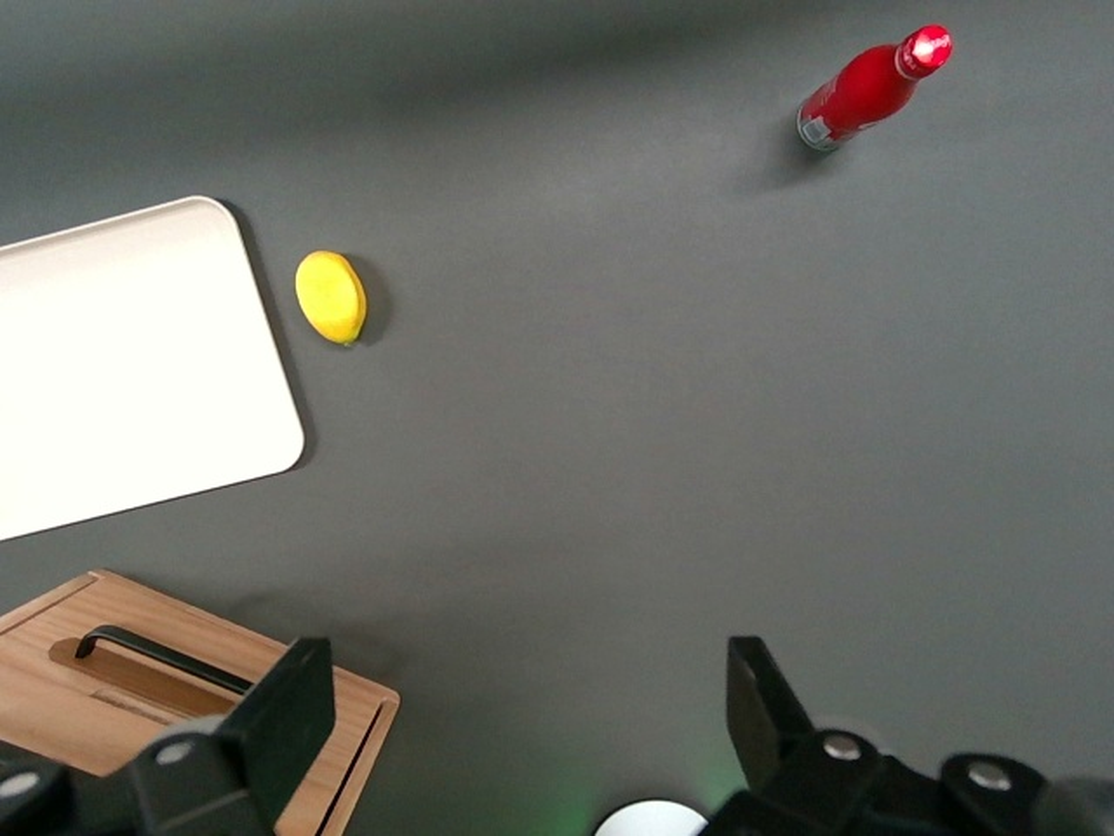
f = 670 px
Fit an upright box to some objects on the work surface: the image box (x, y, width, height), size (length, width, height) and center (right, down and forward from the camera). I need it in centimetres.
1. red bottle: [797, 24, 155, 128], [4.6, 4.3, 18.8], [22.9, -24.5, 51.8] cm
2. yellow lemon: [296, 251, 71, 94], [8.0, 5.2, 4.4], [-20.1, -11.1, 61.5] cm

